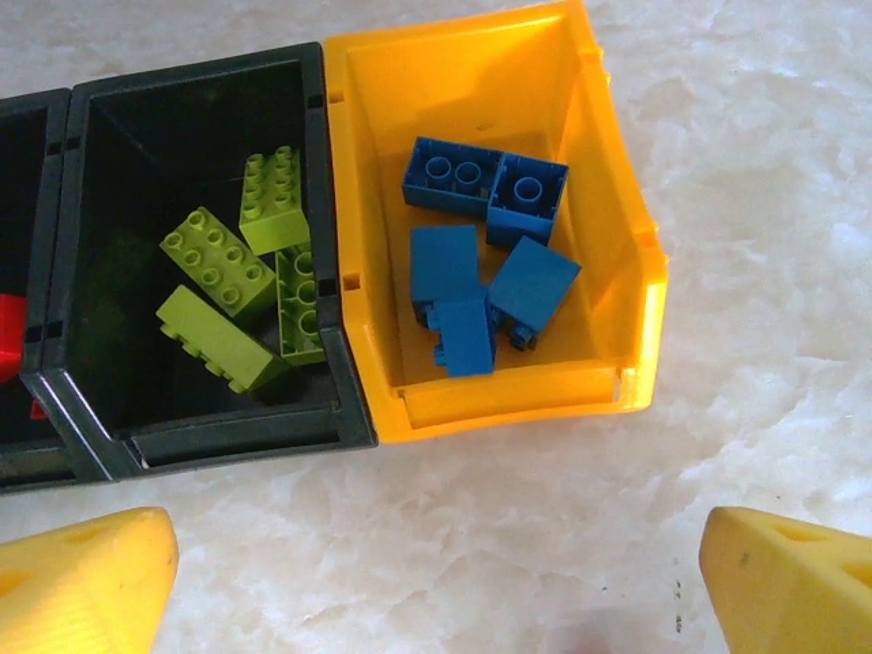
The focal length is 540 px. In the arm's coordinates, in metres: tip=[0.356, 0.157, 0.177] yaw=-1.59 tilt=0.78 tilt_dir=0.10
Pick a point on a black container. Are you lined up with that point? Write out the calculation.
Black container: at (82, 273)
Where the gripper would land if lowered vertically: (479, 520)
Offset right in the picture ~ -0.162 m
Offset up in the picture ~ 0.099 m
Picture right, in the arm's axes = (cos(yaw), sin(yaw)) = (cos(-1.59), sin(-1.59)) = (-0.019, -1.000)
Picture up, in the arm's axes = (-sin(yaw), cos(yaw)) = (1.000, -0.019)
Move = offset right * picture right + offset up * picture up = -0.162 * (-0.019, -1.000) + 0.099 * (1.000, -0.019) = (0.102, 0.160) m
Target = tip + move = (0.356, 0.157) + (0.102, 0.160) = (0.458, 0.317) m
Distance to move = sqrt(0.102**2 + 0.160**2) = 0.190 m
Lined up (within 0.02 m)? 0.190 >= 0.02, so no
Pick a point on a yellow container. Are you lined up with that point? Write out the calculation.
Yellow container: at (620, 245)
Where the gripper would land if lowered vertically: (479, 520)
Offset right in the picture ~ 0.062 m
Offset up in the picture ~ 0.106 m
Picture right, in the arm's axes = (cos(yaw), sin(yaw)) = (cos(-1.59), sin(-1.59)) = (-0.019, -1.000)
Picture up, in the arm's axes = (-sin(yaw), cos(yaw)) = (1.000, -0.019)
Move = offset right * picture right + offset up * picture up = 0.062 * (-0.019, -1.000) + 0.106 * (1.000, -0.019) = (0.105, -0.064) m
Target = tip + move = (0.356, 0.157) + (0.105, -0.064) = (0.461, 0.093) m
Distance to move = sqrt(0.105**2 + (-0.064)**2) = 0.123 m
Lined up (within 0.02 m)? 0.123 >= 0.02, so no
